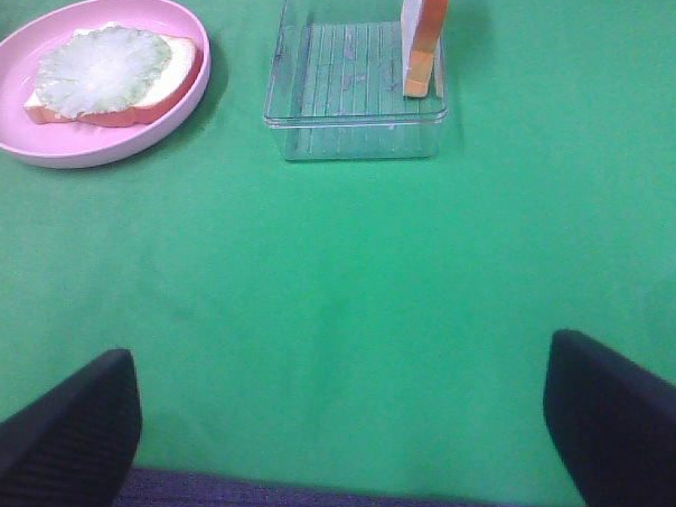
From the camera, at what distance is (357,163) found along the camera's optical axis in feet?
1.387

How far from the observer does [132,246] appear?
39.9 cm

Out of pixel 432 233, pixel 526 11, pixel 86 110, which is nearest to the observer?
pixel 432 233

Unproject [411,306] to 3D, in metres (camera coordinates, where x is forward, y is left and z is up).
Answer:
(0.355, -0.046, -0.033)

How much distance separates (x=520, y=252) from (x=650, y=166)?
12.0 centimetres

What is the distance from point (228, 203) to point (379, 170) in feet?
0.378

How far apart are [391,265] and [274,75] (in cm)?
17.5

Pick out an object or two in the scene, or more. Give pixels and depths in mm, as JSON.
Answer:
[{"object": "plate", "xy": [7, 120], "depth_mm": 470}, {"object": "bread", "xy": [424, 35], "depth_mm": 403}]

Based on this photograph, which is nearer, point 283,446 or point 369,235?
point 283,446

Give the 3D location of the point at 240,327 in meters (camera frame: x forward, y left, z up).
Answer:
(0.357, 0.062, -0.047)

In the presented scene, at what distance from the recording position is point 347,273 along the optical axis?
372 millimetres

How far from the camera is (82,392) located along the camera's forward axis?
0.319 feet

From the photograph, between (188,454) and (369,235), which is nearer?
(188,454)

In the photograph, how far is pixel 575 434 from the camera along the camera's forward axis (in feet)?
0.361

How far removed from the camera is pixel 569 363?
0.110 meters

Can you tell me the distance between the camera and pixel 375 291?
36.3 centimetres

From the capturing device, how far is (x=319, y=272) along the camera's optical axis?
374 mm

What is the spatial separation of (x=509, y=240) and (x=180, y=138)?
0.269 m
